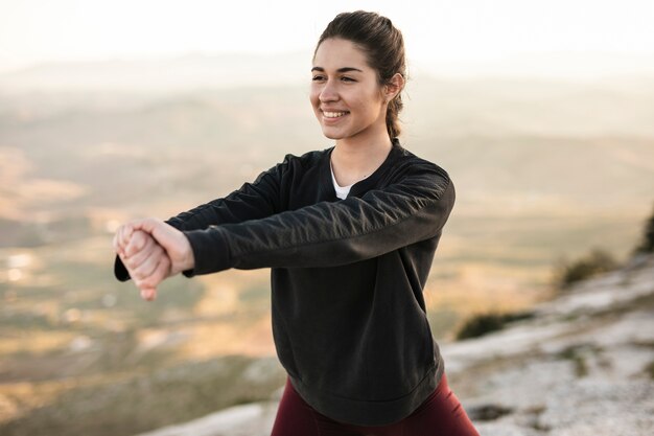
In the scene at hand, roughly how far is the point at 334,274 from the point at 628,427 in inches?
98.6

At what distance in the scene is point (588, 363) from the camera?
512cm

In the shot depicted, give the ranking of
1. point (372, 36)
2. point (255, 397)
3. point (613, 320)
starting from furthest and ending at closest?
point (255, 397) → point (613, 320) → point (372, 36)

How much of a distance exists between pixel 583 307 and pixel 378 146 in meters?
6.54

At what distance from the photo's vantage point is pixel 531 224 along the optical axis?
66.8 meters

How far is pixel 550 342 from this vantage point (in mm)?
6148

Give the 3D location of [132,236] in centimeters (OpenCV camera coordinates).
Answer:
(-44, 4, 144)

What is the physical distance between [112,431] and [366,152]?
364 inches

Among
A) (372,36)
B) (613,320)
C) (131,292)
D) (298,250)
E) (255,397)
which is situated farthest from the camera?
(131,292)

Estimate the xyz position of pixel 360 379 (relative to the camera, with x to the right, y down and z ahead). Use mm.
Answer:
(109, 515, 2045)

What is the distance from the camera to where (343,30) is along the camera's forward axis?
6.84 ft

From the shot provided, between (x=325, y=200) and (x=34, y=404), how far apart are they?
12.6 m

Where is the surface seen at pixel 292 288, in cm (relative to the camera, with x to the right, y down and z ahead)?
(-12, 23, 211)

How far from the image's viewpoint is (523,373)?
5.29 metres

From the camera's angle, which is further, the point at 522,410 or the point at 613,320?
the point at 613,320

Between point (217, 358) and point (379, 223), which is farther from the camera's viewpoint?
point (217, 358)

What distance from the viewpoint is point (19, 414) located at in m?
11.9

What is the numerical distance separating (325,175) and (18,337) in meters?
43.7

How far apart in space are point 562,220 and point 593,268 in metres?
56.2

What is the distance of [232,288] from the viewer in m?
44.2

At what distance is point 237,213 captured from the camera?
2.14m

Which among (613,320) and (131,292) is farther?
(131,292)

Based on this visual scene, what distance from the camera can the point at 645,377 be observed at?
14.5 feet
